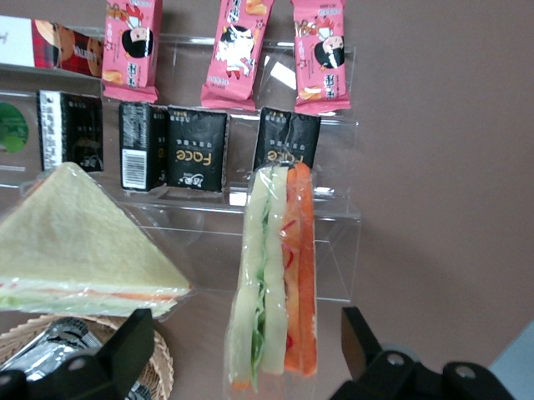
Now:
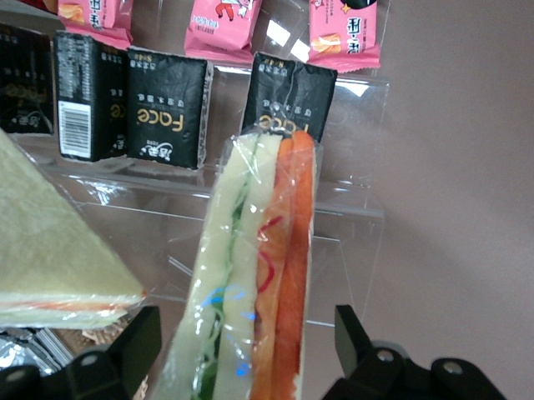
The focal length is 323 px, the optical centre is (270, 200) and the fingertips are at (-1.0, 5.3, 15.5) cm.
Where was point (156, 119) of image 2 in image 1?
[190, 157]
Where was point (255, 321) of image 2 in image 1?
[285, 286]
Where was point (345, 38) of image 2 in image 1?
[323, 89]
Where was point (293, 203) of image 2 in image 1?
[301, 211]
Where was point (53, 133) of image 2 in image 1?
[103, 170]
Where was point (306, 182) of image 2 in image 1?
[308, 197]
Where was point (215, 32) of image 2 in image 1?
[226, 88]
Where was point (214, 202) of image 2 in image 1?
[248, 214]
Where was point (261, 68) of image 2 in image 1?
[267, 118]
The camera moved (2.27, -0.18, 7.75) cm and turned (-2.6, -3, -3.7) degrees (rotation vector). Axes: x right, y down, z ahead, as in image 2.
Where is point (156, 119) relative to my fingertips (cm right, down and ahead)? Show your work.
Match in image 1: (190, 157)
Lens distortion: small
With the camera's turn undone = (190, 157) rotated by (2.6, 3, 3.7) degrees = (211, 138)
Shift in x = 211 - 156 = 55 px
Pixels from centre = 211 - 270 = -59 px
Depth = (focal length · move right - pixels from centre · move ahead) / shift = (323 · 2.27 - (-59) · 7.75) / 55 = (733.21 - (-457.25)) / 55 = 1190.46 / 55 = 21.6 cm
Right of the camera = (x - centre x) · depth / focal length = (156 - 270) · 21.6 / 323 = -7.6 cm
Down from the camera = (y - centre y) · depth / focal length = (119 - 200) · 21.6 / 323 = -5.4 cm
From the fingertips = (right, down, depth) - fingertips = (-7.6, -5.4, 21.6) - (-1.0, 5.3, 15.5) = (-6.6, -10.7, 6.1) cm
Between the fingers? no
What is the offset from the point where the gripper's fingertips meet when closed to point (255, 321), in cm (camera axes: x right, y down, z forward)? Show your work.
Match in image 1: (285, 286)
Lens distortion: small
With the camera's turn undone = (285, 286) rotated by (2.6, 3, 3.7) degrees = (297, 272)
Shift in y = 272 - 321 = -49 px
Pixels from centre = 272 - 200 = 72 px
Depth = (focal length · move down - pixels from centre · move ahead) / shift = (323 · (-0.18) - 72 · 7.75) / (-49) = (-58.14 - 558) / (-49) = -616.14 / (-49) = 12.6 cm
Right of the camera = (x - centre x) · depth / focal length = (255 - 270) · 12.6 / 323 = -0.6 cm
Down from the camera = (y - centre y) · depth / focal length = (321 - 200) · 12.6 / 323 = 4.7 cm
From the fingertips = (right, down, depth) - fingertips = (-0.6, 4.7, 12.6) - (-1.0, 5.3, 15.5) = (0.4, -0.6, -2.9) cm
Between the fingers? maybe
